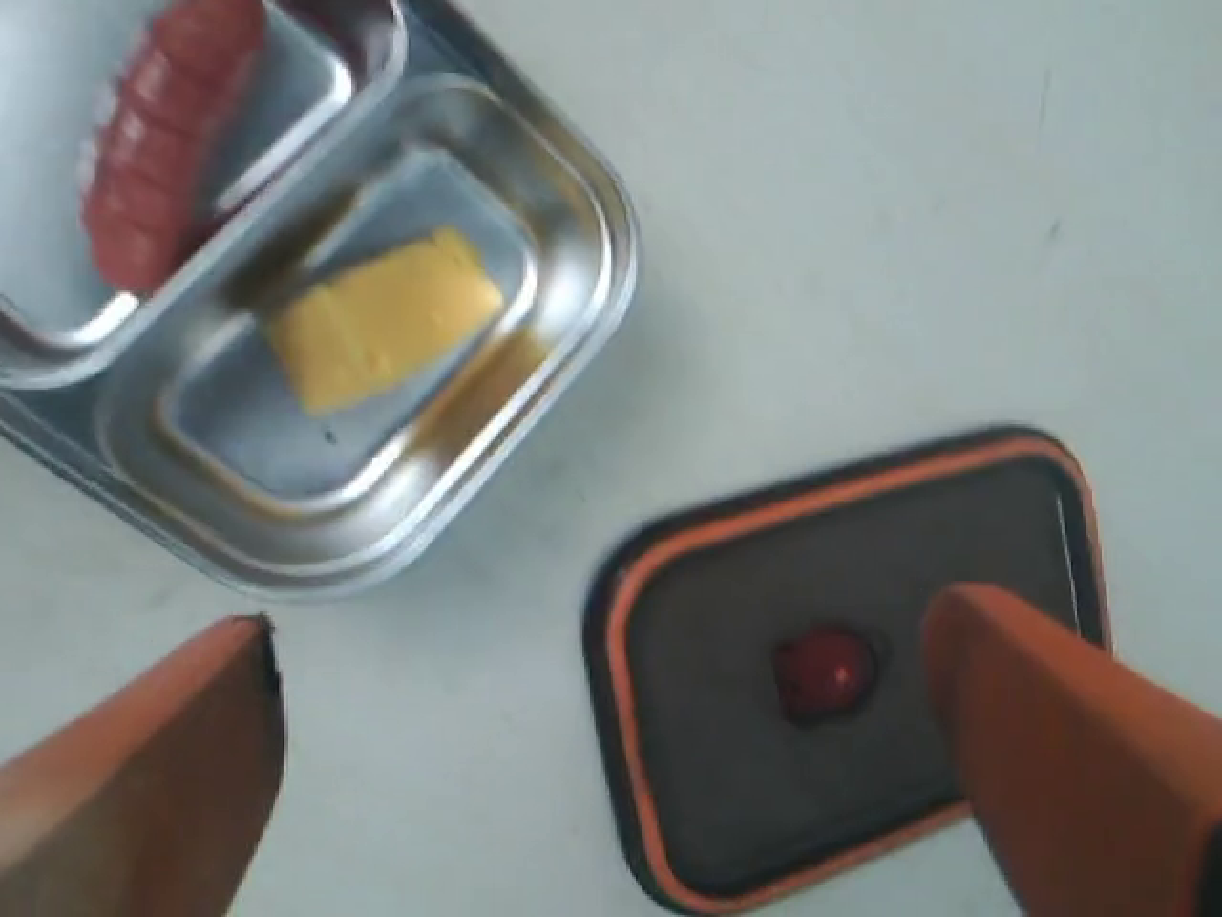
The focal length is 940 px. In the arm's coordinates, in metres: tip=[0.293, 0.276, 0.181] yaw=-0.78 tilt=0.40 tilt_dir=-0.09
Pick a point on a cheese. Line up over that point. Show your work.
Cheese: at (379, 323)
Where the gripper would land: (437, 479)
Gap right in the picture ≈ -0.015 m
Gap up in the picture ≈ 0.043 m
Picture right, in the arm's axes = (cos(yaw), sin(yaw)) = (cos(-0.78), sin(-0.78)) = (0.711, -0.703)
Picture up, in the arm's axes = (-sin(yaw), cos(yaw)) = (0.703, 0.711)
Move = gap right · picture right + gap up · picture up = -0.015 · (0.711, -0.703) + 0.043 · (0.703, 0.711) = (0.020, 0.041) m
Target = tip + move = (0.293, 0.276) + (0.020, 0.041) = (0.313, 0.317) m
Length of the move = √(0.020² + 0.041²) = 0.046 m
Lined up before moving (within 0.02 m)? 0.046 ≥ 0.02, so no
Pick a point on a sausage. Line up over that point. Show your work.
Sausage: at (184, 85)
Where the gripper would land: (437, 479)
Gap right in the picture ≈ -0.064 m
Gap up in the picture ≈ 0.107 m
Picture right, in the arm's axes = (cos(yaw), sin(yaw)) = (cos(-0.78), sin(-0.78)) = (0.711, -0.703)
Picture up, in the arm's axes = (-sin(yaw), cos(yaw)) = (0.703, 0.711)
Move = gap right · picture right + gap up · picture up = -0.064 · (0.711, -0.703) + 0.107 · (0.703, 0.711) = (0.030, 0.121) m
Target = tip + move = (0.293, 0.276) + (0.030, 0.121) = (0.323, 0.397) m
Length of the move = √(0.030² + 0.121²) = 0.125 m
Lined up before moving (within 0.02 m)? 0.125 ≥ 0.02, so no
